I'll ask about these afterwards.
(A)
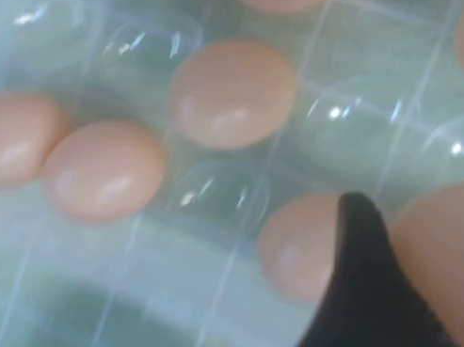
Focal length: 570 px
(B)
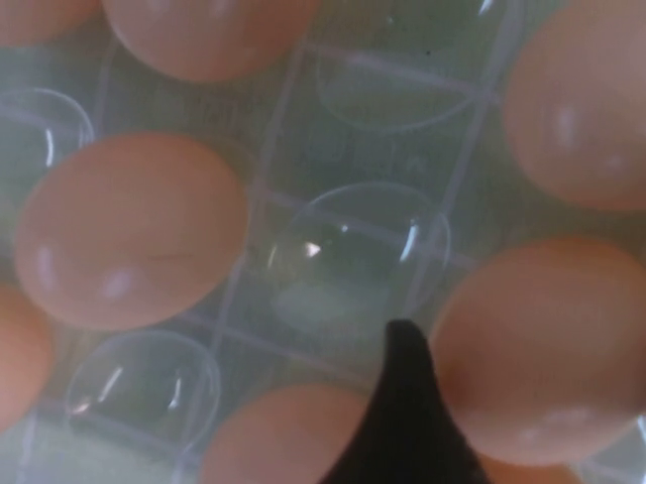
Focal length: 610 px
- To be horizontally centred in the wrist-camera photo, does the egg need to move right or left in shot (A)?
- right
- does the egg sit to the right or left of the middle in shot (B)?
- left
